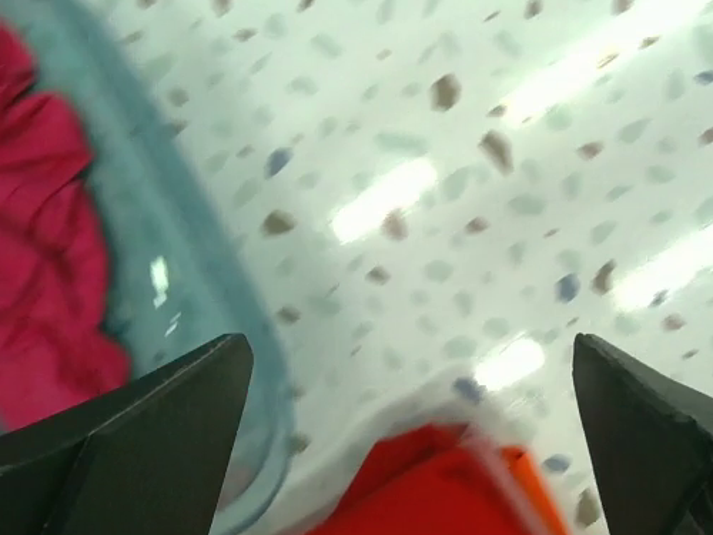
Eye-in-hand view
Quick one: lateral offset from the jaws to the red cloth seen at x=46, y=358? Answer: Maybe 23.4 centimeters left.
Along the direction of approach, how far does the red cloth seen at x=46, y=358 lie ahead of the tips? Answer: 9.9 centimeters ahead.
